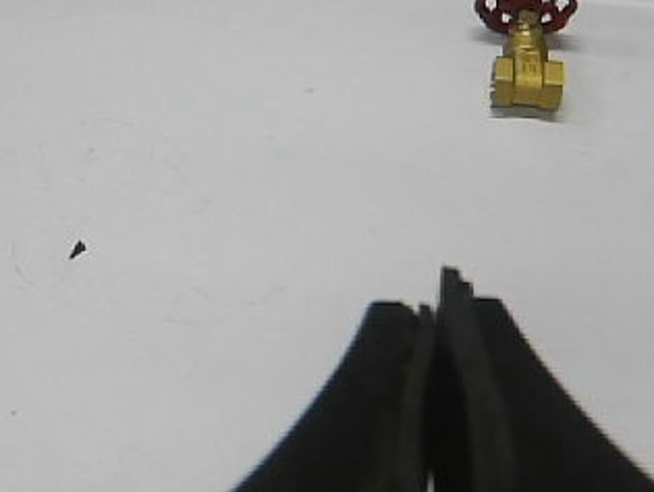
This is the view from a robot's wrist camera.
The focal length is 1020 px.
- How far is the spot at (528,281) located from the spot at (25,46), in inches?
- Close to 11.0 inches.
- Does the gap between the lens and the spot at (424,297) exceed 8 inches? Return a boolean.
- True
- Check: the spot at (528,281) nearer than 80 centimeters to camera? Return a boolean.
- True
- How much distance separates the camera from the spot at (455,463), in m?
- It's roughly 0.101 meters from the lens.
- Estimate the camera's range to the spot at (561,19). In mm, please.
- Depth: 516 millimeters.
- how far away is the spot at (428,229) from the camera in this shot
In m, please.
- Estimated at 0.443 meters.
